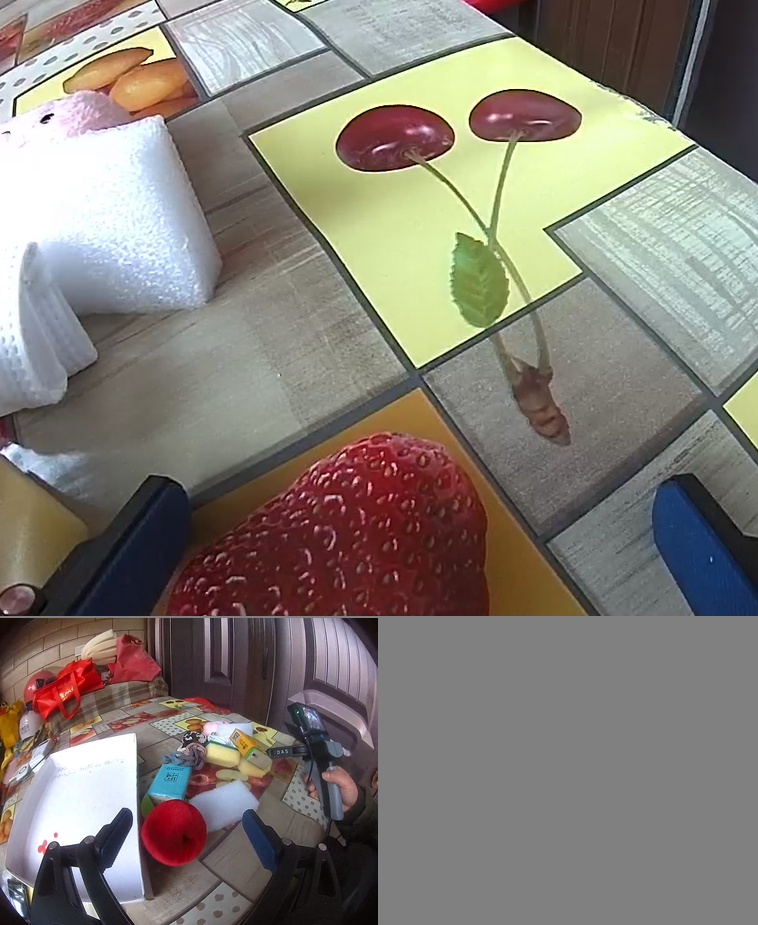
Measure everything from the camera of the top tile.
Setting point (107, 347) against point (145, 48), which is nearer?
point (107, 347)

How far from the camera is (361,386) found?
5.04 inches

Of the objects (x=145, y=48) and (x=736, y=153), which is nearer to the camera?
(x=145, y=48)

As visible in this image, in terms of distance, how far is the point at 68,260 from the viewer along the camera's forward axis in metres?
0.124

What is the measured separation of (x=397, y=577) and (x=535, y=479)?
35mm

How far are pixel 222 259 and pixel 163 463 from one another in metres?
0.062

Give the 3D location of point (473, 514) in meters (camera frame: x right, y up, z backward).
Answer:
(0.019, -0.042, -0.106)

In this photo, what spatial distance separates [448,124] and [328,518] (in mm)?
134

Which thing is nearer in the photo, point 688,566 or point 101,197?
point 688,566

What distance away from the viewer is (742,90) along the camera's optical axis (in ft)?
1.122

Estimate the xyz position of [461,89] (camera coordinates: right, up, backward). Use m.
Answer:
(0.030, 0.083, -0.197)

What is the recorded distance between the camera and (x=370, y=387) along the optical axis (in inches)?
5.03

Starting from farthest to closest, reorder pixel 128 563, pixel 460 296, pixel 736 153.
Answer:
1. pixel 736 153
2. pixel 460 296
3. pixel 128 563

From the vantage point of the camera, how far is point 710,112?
38.0 centimetres

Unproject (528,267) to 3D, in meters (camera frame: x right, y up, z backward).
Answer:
(0.040, 0.011, -0.143)

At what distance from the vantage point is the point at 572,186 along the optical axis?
158mm

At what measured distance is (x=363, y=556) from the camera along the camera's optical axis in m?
0.104

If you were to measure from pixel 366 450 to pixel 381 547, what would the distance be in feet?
0.071

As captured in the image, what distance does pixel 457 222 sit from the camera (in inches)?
6.08

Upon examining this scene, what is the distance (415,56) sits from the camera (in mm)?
214

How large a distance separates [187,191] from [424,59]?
12.9 cm

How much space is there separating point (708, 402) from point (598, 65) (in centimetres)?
30.4

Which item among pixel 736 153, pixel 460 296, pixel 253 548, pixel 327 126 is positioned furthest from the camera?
pixel 736 153
